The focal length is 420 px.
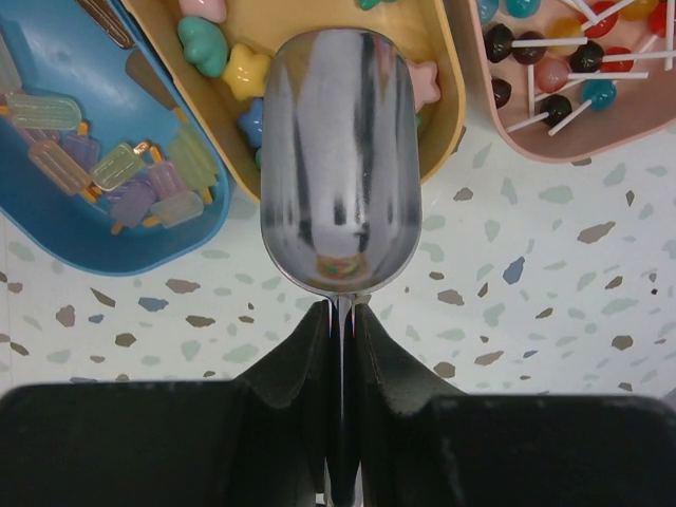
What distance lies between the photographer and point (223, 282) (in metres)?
0.27

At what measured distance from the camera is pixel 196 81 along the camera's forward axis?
6.68 inches

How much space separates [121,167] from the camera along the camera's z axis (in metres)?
0.21

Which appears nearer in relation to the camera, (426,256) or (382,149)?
(382,149)

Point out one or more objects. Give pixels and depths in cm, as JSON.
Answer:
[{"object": "silver scoop", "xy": [340, 160], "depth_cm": 12.2}]

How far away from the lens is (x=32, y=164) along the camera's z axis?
0.20 metres

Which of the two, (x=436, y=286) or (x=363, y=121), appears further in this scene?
(x=436, y=286)

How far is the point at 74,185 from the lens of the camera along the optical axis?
209 mm

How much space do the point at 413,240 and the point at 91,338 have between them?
0.26 meters

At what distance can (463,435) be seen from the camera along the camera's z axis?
0.104 feet

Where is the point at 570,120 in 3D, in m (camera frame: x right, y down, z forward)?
(0.104, -0.065, 0.191)

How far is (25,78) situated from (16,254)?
0.11 metres

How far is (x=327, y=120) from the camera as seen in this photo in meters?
0.12

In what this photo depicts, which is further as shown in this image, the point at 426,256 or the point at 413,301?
the point at 413,301

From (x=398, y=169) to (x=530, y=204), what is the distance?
14.8 centimetres

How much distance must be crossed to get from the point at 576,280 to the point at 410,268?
0.378 ft

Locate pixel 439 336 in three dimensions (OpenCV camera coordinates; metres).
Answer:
(0.068, 0.055, 0.302)

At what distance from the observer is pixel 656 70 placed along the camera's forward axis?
18.0cm
